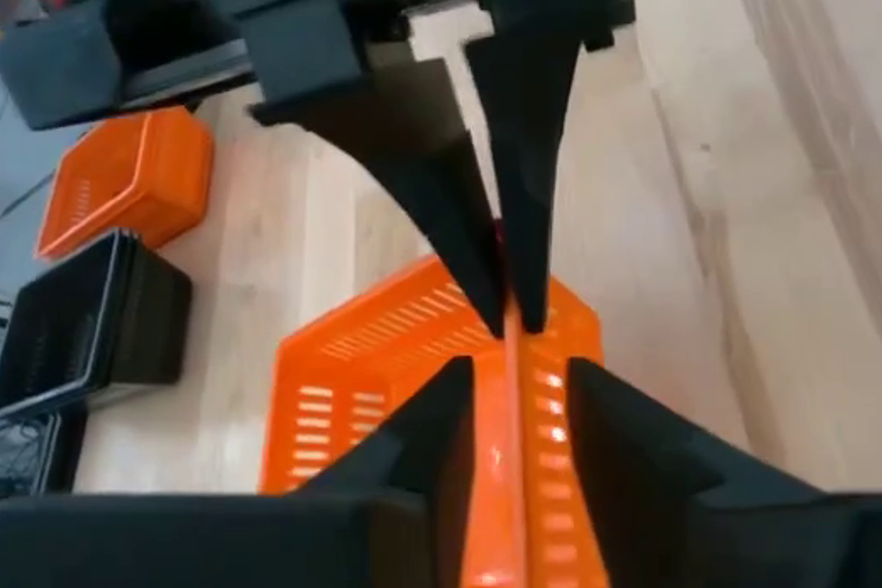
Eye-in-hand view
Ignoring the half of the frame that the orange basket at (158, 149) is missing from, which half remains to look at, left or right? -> left
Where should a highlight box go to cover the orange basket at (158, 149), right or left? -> left
